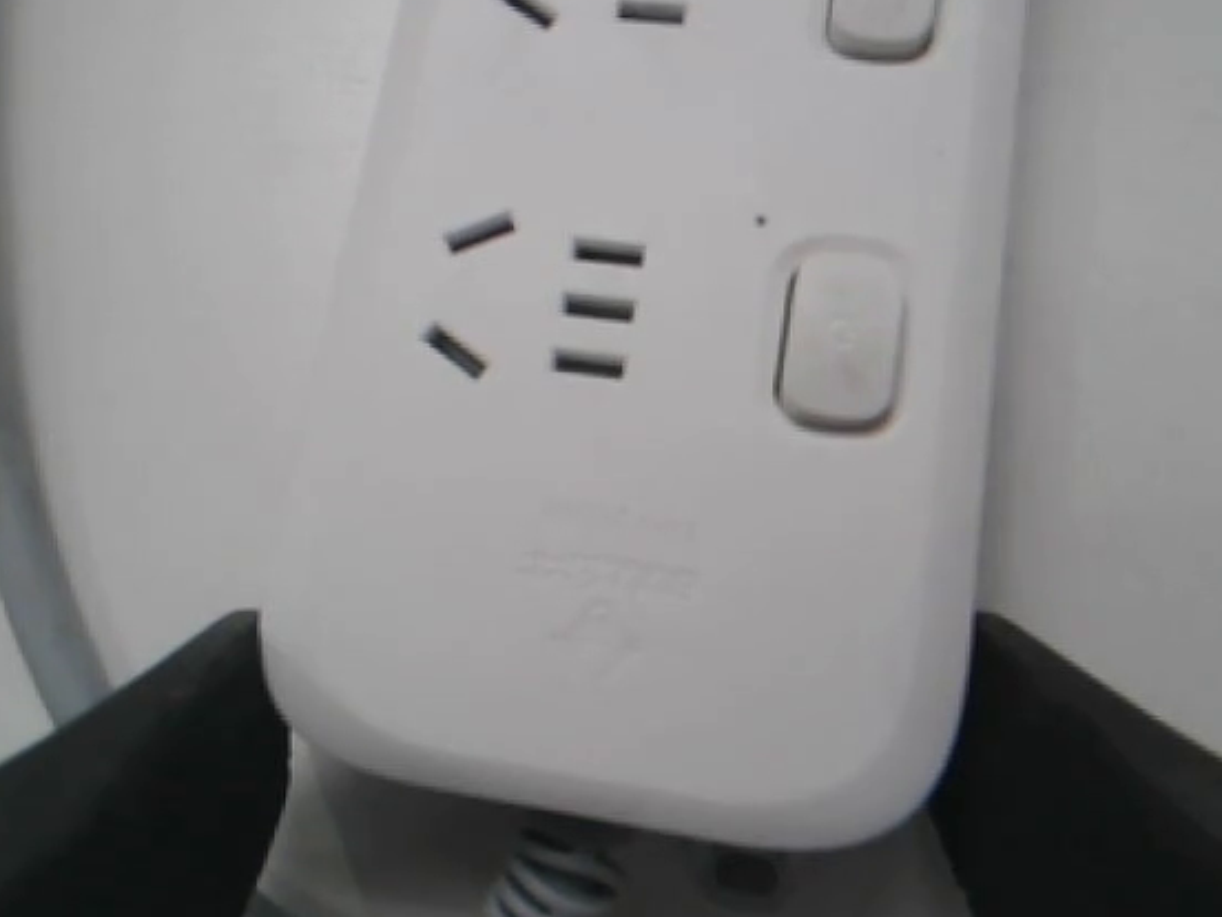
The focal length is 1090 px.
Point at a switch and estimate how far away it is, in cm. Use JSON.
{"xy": [840, 364], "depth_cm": 10.5}
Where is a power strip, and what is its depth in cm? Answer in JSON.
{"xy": [627, 561], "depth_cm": 10.1}
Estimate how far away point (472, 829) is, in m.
0.129
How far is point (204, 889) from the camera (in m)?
0.080
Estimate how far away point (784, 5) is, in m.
0.117
